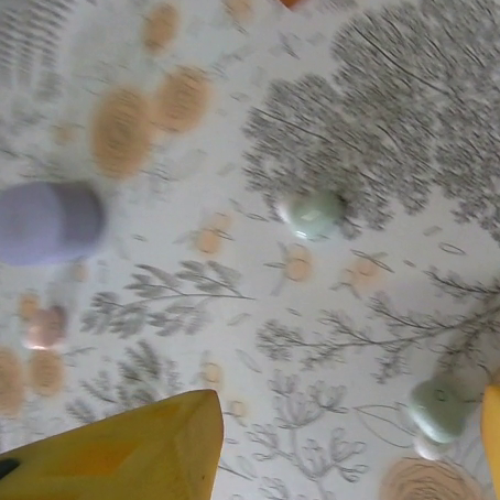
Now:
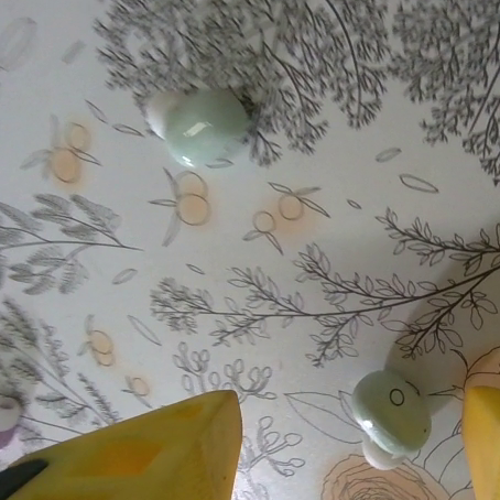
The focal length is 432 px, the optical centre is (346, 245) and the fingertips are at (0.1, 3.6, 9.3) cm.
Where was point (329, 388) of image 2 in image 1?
[389, 401]
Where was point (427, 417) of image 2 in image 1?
[463, 419]
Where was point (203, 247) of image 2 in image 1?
[301, 295]
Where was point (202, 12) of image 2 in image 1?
[315, 147]
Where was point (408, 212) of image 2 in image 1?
[445, 267]
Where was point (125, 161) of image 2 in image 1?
[251, 237]
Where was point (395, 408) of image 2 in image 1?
[440, 402]
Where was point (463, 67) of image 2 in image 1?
[477, 178]
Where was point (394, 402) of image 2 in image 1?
[439, 398]
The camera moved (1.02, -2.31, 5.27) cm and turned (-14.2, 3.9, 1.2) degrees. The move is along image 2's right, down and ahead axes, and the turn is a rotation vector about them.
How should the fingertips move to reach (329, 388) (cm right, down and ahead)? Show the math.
Same point in image 1: (389, 401)
Lens distortion: small
Without the rotation = (389, 401) rotated by (14.2, -3.9, -1.2) degrees = (360, 287)
Shift in y = 287 - 388 = -101 px
Pixels from centre = 287 - 245 = 42 px
Depth = (focal length · move down - pixels from centre · move ahead) / shift = (432 · (-2.31) - 42 · 5.27) / (-101) = (-997.92 - 221.34) / (-101) = -1219.26 / (-101) = 12.1 cm
Right of the camera = (x - centre x) · depth / focal length = (329 - 346) · 12.1 / 432 = -0.5 cm
Down from the camera = (y - centre y) · depth / focal length = (388 - 245) · 12.1 / 432 = 4.0 cm
From the fingertips = (right, down, depth) - fingertips = (-0.5, 4.0, 12.1) - (0.1, 3.6, 9.3) = (-0.6, 0.4, 2.8) cm
Would the fingertips close on that exact spot? no
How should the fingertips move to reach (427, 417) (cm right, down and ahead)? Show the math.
Same point in image 1: (463, 419)
Lens distortion: small
Without the rotation = (463, 419) rotated by (14.2, -3.9, -1.2) degrees = (428, 300)
Shift in y = 300 - 417 = -117 px
Pixels from centre = 300 - 245 = 55 px
Depth = (focal length · move down - pixels from centre · move ahead) / shift = (432 · (-2.31) - 55 · 5.27) / (-117) = (-997.92 - 289.85) / (-117) = -1287.77 / (-117) = 11.0 cm
Right of the camera = (x - centre x) · depth / focal length = (427 - 346) · 11.0 / 432 = 2.1 cm
Down from the camera = (y - centre y) · depth / focal length = (417 - 245) · 11.0 / 432 = 4.4 cm
From the fingertips = (right, down, depth) - fingertips = (2.1, 4.4, 11.0) - (0.1, 3.6, 9.3) = (2.0, 0.8, 1.7) cm
Would the fingertips close on that exact spot? maybe
